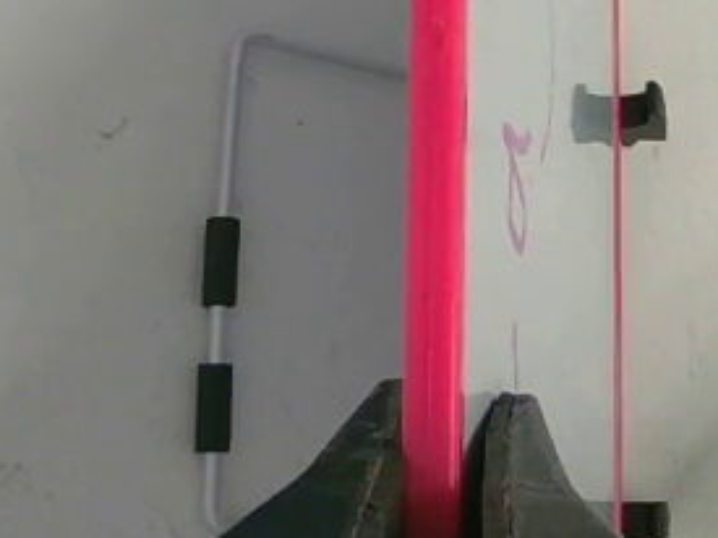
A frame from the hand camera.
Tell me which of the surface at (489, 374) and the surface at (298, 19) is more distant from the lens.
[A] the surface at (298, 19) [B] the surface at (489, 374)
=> [A]
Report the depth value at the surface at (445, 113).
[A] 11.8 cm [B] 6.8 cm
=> [A]
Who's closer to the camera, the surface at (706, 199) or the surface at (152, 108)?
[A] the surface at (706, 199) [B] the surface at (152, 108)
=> [B]
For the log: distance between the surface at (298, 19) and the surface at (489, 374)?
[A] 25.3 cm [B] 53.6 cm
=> [A]
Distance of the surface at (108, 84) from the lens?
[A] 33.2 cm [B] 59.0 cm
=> [A]
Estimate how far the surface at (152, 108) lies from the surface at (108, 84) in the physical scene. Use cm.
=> 1.4 cm
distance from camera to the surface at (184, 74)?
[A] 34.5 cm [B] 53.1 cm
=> [A]
